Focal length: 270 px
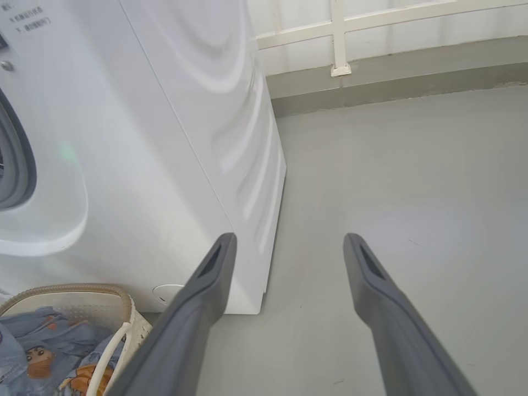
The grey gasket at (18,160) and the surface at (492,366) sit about 591 mm from each other.
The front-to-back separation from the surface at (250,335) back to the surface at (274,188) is 146 mm.
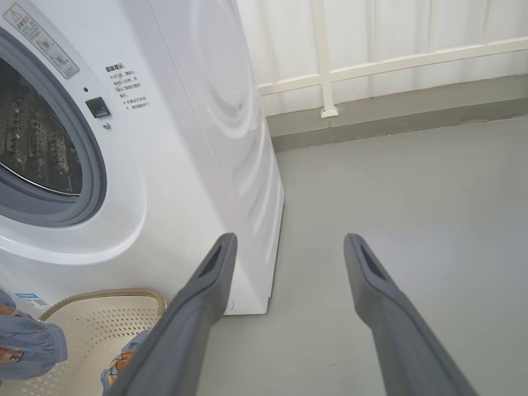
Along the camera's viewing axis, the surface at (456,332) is 419 mm out.
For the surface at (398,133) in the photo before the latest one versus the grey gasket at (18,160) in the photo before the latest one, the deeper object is the surface at (398,133) in the photo before the latest one.
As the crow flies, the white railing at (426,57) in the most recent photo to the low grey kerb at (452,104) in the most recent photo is 192 mm.
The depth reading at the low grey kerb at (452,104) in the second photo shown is 921 mm.
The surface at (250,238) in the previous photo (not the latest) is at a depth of 422 mm.
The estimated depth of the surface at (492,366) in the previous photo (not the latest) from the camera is 313 mm.
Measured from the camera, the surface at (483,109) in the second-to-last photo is 704 mm away.
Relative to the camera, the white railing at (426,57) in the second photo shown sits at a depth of 935 mm.
